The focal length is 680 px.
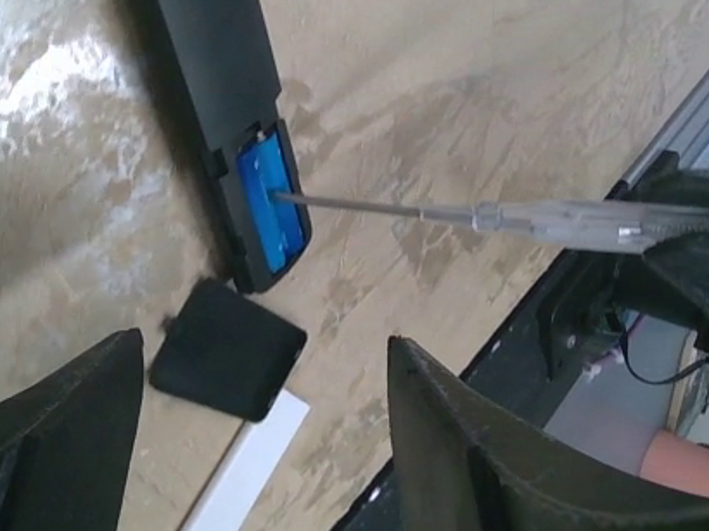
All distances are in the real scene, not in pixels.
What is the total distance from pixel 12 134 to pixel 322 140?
110 mm

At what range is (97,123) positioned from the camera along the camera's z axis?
16.7 centimetres

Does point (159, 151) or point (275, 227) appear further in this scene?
point (275, 227)

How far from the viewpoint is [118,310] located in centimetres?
19.1

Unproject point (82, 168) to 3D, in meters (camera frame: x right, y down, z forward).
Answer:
(-0.071, -0.025, 0.168)

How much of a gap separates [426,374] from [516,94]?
0.811 feet

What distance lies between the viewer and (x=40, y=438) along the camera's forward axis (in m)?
0.085

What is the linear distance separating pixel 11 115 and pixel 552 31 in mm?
275

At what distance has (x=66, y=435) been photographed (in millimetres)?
94

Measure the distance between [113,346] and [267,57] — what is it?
0.325 feet

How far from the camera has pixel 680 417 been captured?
83.9 centimetres

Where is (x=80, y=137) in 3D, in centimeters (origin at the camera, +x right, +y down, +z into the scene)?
(-7.0, -3.2, 16.5)

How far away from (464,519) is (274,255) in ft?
0.457

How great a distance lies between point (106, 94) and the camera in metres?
0.166

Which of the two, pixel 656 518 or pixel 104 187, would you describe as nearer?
pixel 656 518

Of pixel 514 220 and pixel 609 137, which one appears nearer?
pixel 514 220

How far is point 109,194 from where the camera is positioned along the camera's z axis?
0.580 ft

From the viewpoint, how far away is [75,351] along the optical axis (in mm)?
184

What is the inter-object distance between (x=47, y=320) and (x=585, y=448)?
1.723 ft

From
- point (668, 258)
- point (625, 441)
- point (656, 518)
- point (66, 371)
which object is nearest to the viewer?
point (656, 518)

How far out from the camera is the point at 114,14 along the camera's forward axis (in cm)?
16.1

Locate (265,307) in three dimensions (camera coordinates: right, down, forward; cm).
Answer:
(-3.2, 1.5, 24.0)

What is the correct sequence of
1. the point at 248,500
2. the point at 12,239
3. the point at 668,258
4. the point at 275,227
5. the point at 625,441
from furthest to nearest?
the point at 625,441
the point at 248,500
the point at 275,227
the point at 668,258
the point at 12,239
